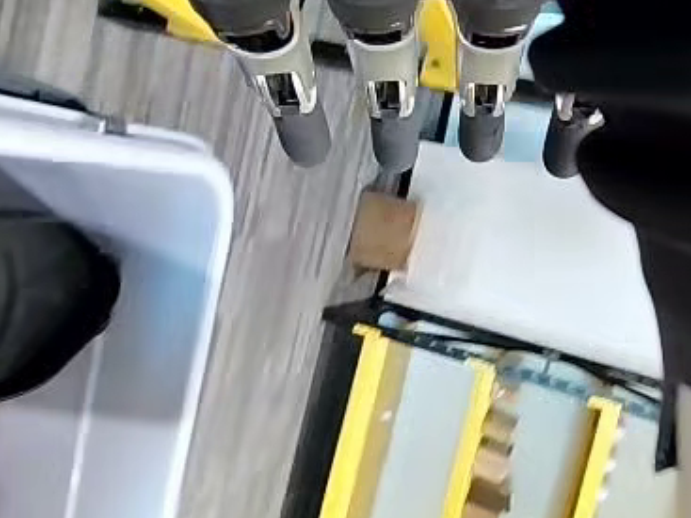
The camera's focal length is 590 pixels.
the surface at 44,445 camera depth - 50 cm
the surface at 140,283 depth estimate - 51 cm
the surface at 53,281 observed depth - 46 cm
the surface at 74,23 depth - 78 cm
the surface at 8,272 depth from viewpoint - 43 cm
camera depth of the surface at 215,179 - 46 cm
the surface at 10,223 depth value - 42 cm
